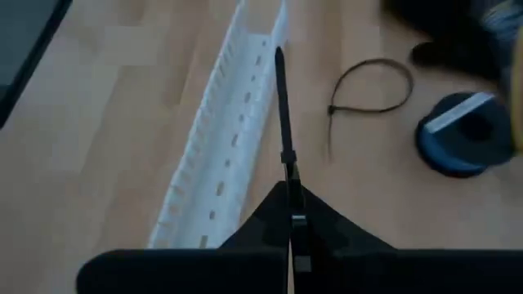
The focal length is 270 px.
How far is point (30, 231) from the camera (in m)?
0.25
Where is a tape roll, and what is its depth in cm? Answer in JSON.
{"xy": [463, 135], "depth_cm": 21.5}
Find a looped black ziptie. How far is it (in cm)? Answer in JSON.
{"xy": [384, 61], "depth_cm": 28.9}
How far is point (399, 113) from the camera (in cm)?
26.4
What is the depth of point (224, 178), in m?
0.25
